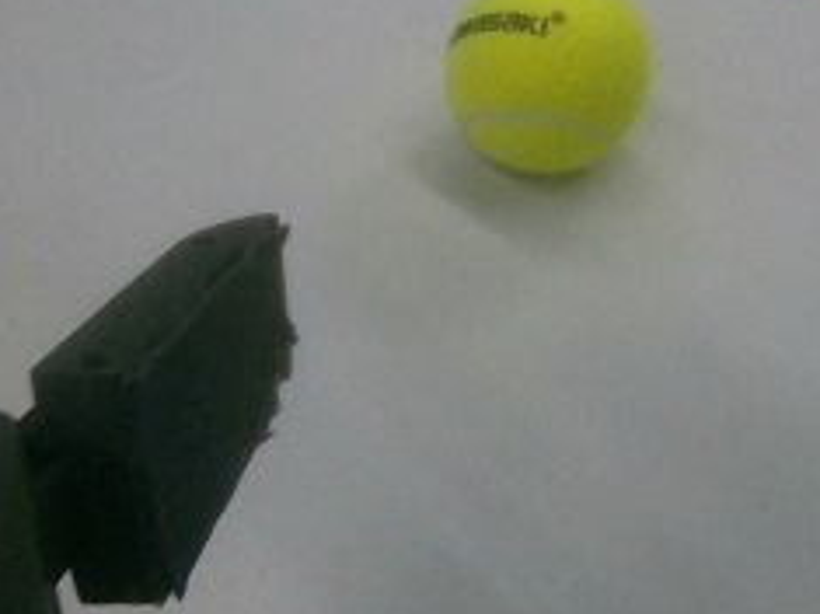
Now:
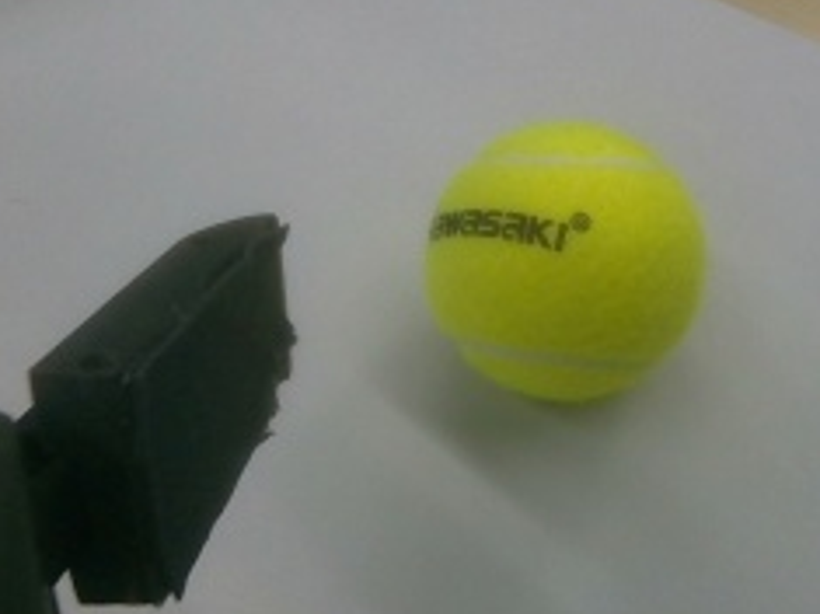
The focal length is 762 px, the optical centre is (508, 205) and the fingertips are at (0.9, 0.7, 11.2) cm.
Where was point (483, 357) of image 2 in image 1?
[484, 129]
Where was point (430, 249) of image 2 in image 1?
[450, 52]
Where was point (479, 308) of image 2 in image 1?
[484, 82]
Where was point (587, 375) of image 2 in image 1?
[561, 136]
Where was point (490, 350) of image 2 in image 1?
[490, 117]
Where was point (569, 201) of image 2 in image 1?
[551, 3]
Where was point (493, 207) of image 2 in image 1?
[496, 11]
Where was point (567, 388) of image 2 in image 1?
[546, 152]
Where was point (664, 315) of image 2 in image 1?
[616, 91]
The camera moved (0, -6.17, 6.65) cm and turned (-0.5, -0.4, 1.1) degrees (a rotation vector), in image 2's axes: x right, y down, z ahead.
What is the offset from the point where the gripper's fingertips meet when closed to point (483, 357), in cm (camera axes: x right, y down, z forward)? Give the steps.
Match in image 1: (484, 129)
Lens distortion: small
Without the rotation = (484, 129) rotated by (0.5, 0.4, -1.1) degrees = (488, 123)
Shift in y = 123 - 357 = -234 px
Pixels from centre = 123 - 205 = -82 px
Depth = (focal length * move down - pixels from centre * move ahead) / shift = (762 * (-6.17) - (-82) * 6.65) / (-234) = (-4701.54 - (-545.3)) / (-234) = -4156.24 / (-234) = 17.8 cm
Right of the camera = (x - centre x) * depth / focal length = (483 - 508) * 17.8 / 762 = -0.6 cm
Down from the camera = (y - centre y) * depth / focal length = (357 - 205) * 17.8 / 762 = 3.6 cm
Offset = (right, down, depth) - fingertips = (-0.6, 3.6, 17.8) - (0.9, 0.7, 11.2) = (-1.5, 2.9, 6.6) cm
Between the fingers? no
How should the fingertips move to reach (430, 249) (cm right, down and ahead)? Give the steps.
Match in image 1: (450, 52)
Lens distortion: small
Without the rotation = (450, 52) rotated by (0.5, 0.4, -1.1) degrees = (452, 46)
Shift in y = 46 - 249 = -203 px
Pixels from centre = 46 - 205 = -159 px
Depth = (focal length * move down - pixels from centre * move ahead) / shift = (762 * (-6.17) - (-159) * 6.65) / (-203) = (-4701.54 - (-1057.35)) / (-203) = -3644.19 / (-203) = 18.0 cm
Right of the camera = (x - centre x) * depth / focal length = (430 - 508) * 18.0 / 762 = -1.8 cm
Down from the camera = (y - centre y) * depth / focal length = (249 - 205) * 18.0 / 762 = 1.0 cm
Offset = (right, down, depth) - fingertips = (-1.8, 1.0, 18.0) - (0.9, 0.7, 11.2) = (-2.7, 0.3, 6.8) cm
Between the fingers? no
